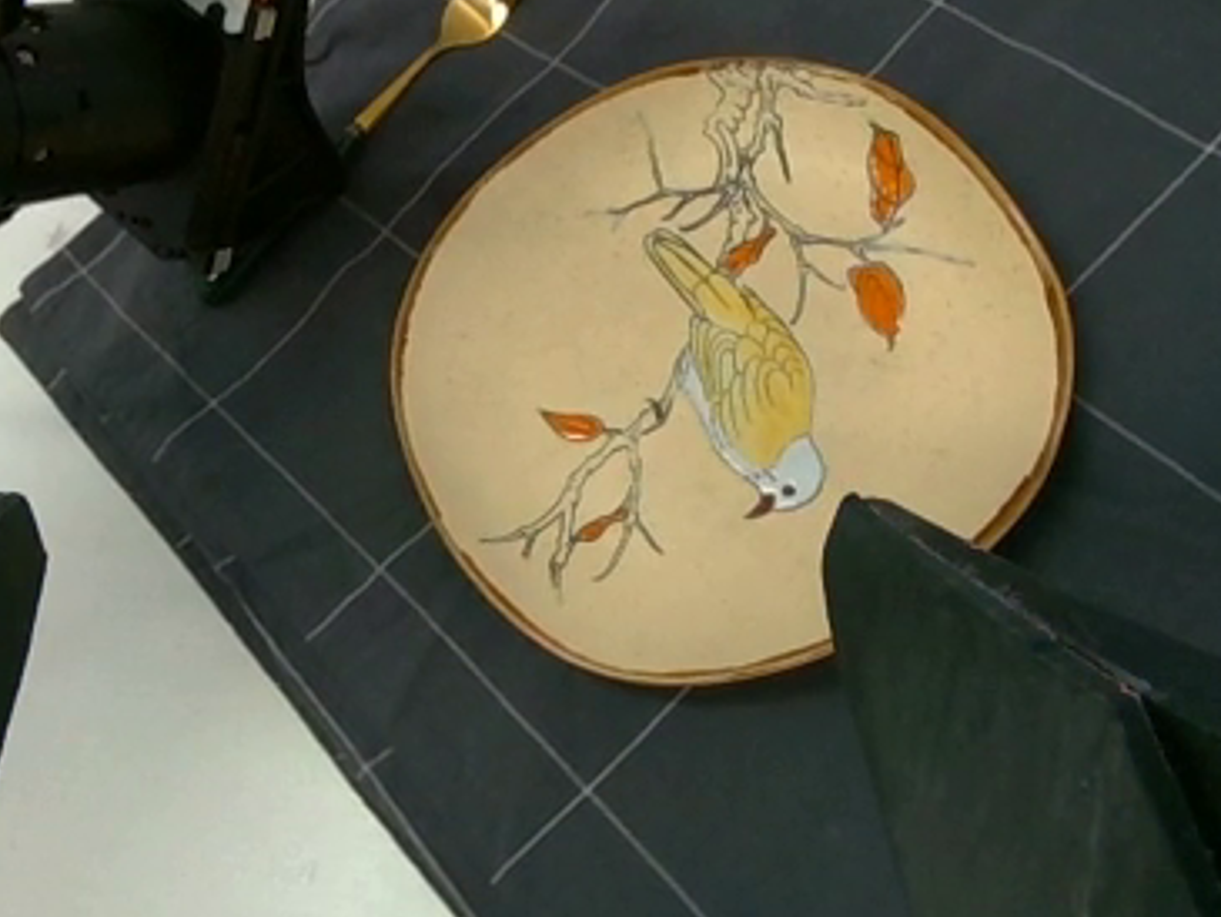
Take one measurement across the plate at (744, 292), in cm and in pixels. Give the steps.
True span: about 19.4 cm
Opposite edges: (450, 551), (995, 180)
Span in pixels = sqrt((995 - 450)^2 + (551 - 180)^2) = 659 px
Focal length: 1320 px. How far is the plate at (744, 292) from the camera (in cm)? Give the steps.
Distance from the camera = focal length * true span / span in pixels = 1320 * 19.4 / 659 = 38.9 cm
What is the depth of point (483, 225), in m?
0.446
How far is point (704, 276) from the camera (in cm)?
42.1
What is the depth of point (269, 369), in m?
0.474
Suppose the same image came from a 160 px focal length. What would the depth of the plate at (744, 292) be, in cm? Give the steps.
Distance from the camera = focal length * true span / span in pixels = 160 * 19.4 / 659 = 4.7 cm
